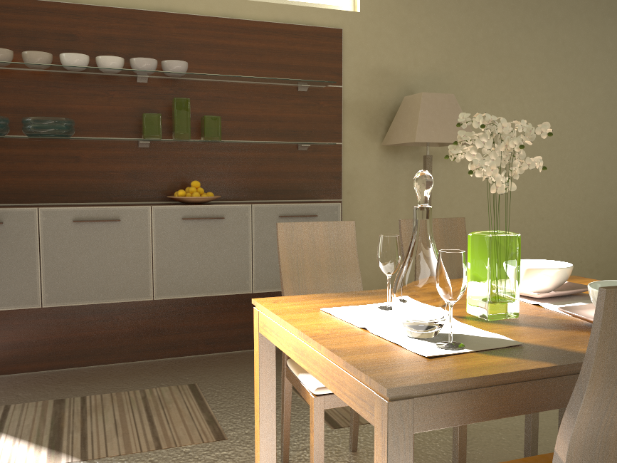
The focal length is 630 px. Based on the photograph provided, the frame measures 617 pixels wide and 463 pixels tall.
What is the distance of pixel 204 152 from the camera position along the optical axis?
4205mm

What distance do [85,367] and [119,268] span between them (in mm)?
774

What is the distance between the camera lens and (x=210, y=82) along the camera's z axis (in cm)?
418

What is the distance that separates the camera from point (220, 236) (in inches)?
155

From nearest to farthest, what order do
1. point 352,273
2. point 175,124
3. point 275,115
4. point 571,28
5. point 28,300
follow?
1. point 352,273
2. point 28,300
3. point 175,124
4. point 275,115
5. point 571,28

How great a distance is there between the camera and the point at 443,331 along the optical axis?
1.68 meters

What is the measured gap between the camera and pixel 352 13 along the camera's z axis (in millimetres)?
4535

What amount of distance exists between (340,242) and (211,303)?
1.84 meters

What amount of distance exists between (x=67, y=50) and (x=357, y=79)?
1.96 metres

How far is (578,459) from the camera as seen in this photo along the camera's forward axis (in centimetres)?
116

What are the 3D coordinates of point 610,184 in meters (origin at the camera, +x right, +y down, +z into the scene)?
(2.67, -0.41, 5.51)

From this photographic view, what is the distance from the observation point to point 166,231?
3822mm

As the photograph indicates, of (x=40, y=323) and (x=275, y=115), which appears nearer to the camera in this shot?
(x=40, y=323)

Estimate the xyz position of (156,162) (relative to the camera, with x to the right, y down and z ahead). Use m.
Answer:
(-0.98, -0.44, 4.10)

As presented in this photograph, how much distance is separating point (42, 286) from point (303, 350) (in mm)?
2415

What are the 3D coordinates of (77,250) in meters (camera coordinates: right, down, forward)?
(-1.32, 0.11, 3.66)

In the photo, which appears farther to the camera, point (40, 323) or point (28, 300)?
point (40, 323)

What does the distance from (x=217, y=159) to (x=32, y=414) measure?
74.8 inches

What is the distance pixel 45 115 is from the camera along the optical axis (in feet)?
12.7

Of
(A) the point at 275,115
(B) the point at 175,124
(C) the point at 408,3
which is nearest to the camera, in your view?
(B) the point at 175,124

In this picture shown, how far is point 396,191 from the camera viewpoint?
4773mm

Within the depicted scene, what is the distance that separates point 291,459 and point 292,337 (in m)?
1.15

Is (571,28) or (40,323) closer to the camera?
(40,323)
